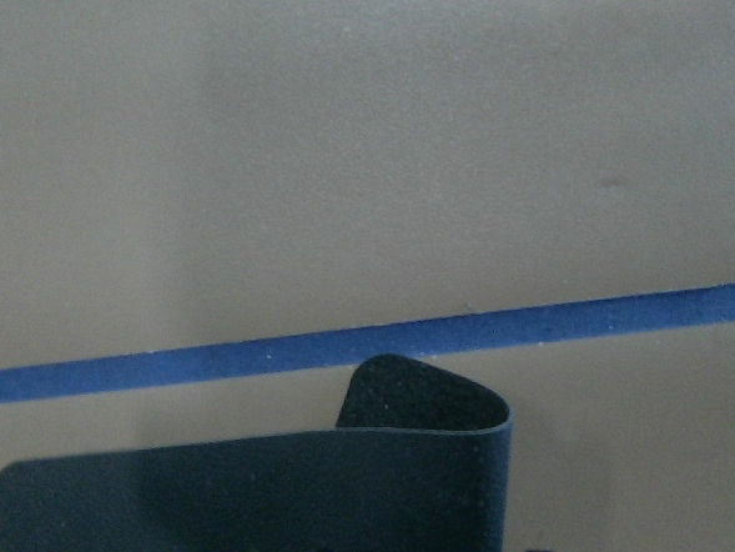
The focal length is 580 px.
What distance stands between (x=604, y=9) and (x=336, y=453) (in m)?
0.137

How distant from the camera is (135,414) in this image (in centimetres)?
17.1

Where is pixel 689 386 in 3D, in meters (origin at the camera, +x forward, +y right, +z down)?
(0.156, 0.088, 0.030)

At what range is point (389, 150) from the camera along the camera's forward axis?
16.1 centimetres

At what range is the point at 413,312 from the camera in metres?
0.162

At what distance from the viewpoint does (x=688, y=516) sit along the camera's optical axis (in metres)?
0.157

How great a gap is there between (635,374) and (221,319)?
117 mm

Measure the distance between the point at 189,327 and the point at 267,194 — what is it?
45mm

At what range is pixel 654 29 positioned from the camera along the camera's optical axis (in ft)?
0.499

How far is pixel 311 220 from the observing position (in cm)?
16.4

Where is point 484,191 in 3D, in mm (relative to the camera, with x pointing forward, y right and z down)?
(158, 32, -23)

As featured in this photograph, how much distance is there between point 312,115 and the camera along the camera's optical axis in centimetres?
16.2

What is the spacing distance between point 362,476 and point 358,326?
0.133ft

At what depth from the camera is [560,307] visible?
158 millimetres

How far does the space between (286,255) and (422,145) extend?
0.049 metres

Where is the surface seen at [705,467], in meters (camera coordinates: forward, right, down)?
(0.156, 0.092, 0.052)

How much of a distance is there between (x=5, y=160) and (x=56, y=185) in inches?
0.69

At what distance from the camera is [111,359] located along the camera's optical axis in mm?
171
